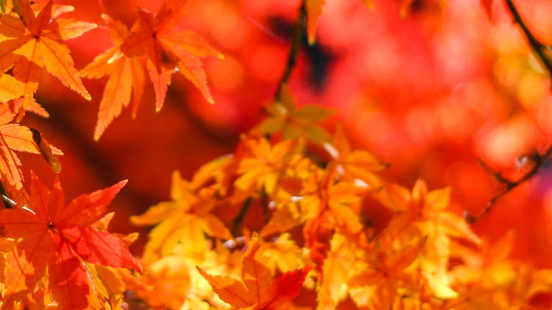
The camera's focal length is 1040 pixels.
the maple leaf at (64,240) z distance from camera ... 41 cm
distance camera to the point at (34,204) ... 40 cm
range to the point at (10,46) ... 42 cm
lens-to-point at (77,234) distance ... 41 cm
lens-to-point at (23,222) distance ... 40 cm
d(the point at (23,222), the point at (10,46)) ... 7 cm
